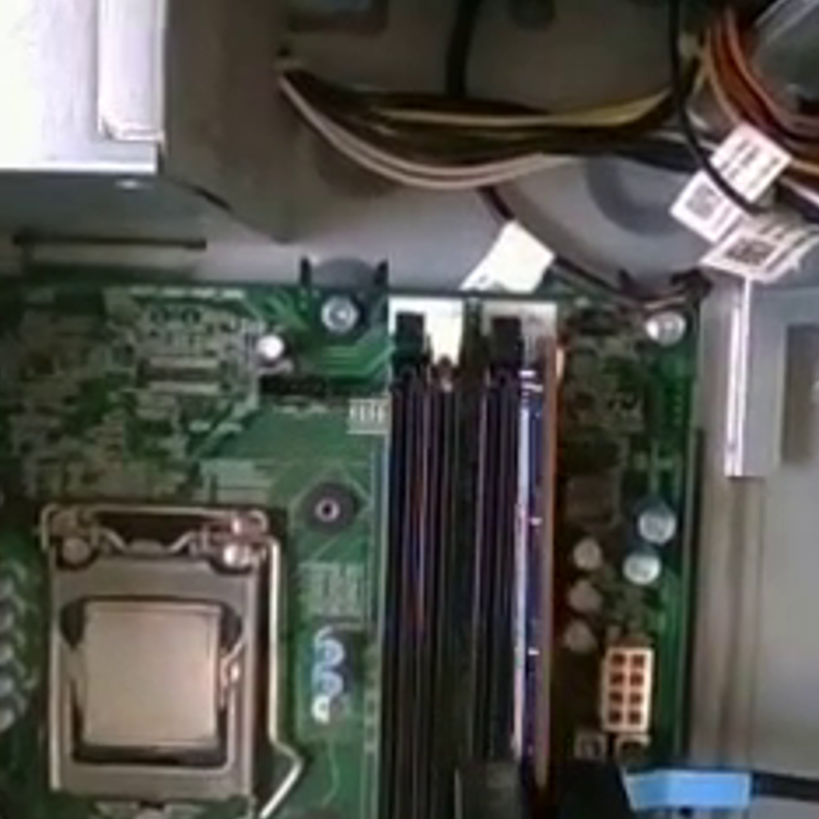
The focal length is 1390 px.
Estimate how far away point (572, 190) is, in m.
0.32
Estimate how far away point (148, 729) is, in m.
0.31
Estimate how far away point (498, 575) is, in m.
0.30
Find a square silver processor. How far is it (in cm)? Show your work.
Location: (162, 593)
Edges: (161, 509), (161, 799)
Span in pixels = 799 − 509 = 290 px
Physical span ≈ 6.6 cm
Depth = focal length × physical span ÷ span in pixels = 1390 × 6.6 ÷ 290 = 31.6 cm
